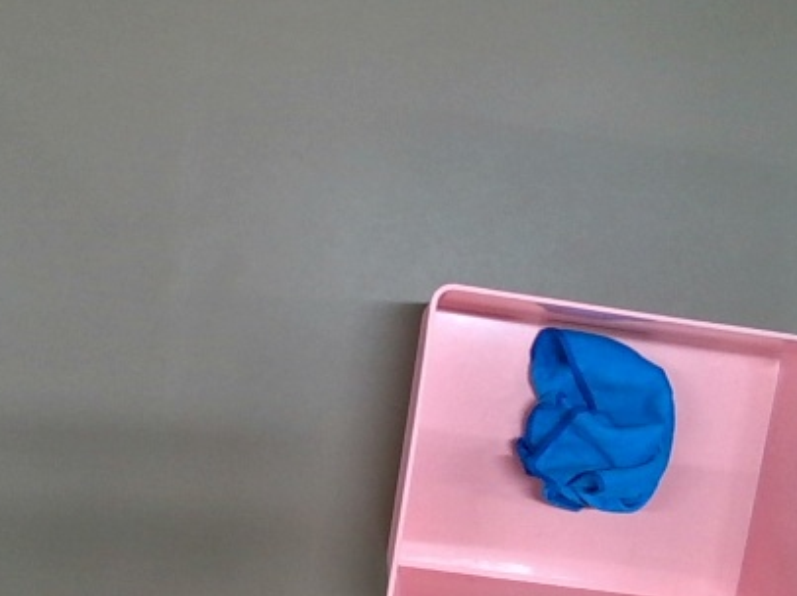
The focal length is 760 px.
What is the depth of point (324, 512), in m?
0.635
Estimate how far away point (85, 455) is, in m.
0.626
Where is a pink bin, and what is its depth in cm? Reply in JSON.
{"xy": [721, 573], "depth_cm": 64.7}
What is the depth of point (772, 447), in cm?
63.1
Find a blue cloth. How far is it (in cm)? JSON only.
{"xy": [595, 442], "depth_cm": 58.5}
